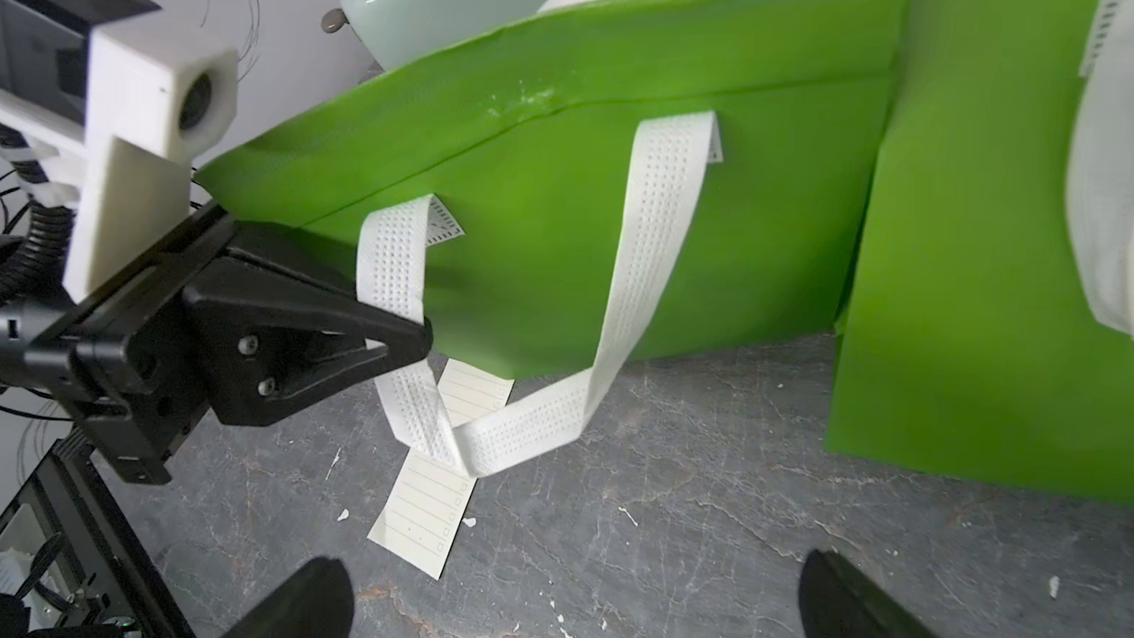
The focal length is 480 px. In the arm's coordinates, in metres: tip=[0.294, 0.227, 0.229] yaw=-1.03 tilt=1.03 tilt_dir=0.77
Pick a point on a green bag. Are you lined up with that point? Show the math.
Green bag: pixel (504, 123)
Spot straight below the gripper: (715, 594)
Gap right in the image ≈ -0.025 m
Gap up in the image ≈ 0.126 m
Image right, in the arm's axes = (cos(yaw), sin(yaw)) = (cos(-1.03), sin(-1.03)) = (0.515, -0.857)
Image up, in the arm's axes = (-sin(yaw), cos(yaw)) = (0.857, 0.515)
Move = gap right · image right + gap up · image up = -0.025 · (0.515, -0.857) + 0.126 · (0.857, 0.515) = (0.095, 0.086) m
Target = tip + move = (0.294, 0.227) + (0.095, 0.086) = (0.389, 0.313) m
Length of the move = √(0.095² + 0.086²) = 0.128 m
Lined up (within 0.02 m)? 0.128 ≥ 0.02, so no
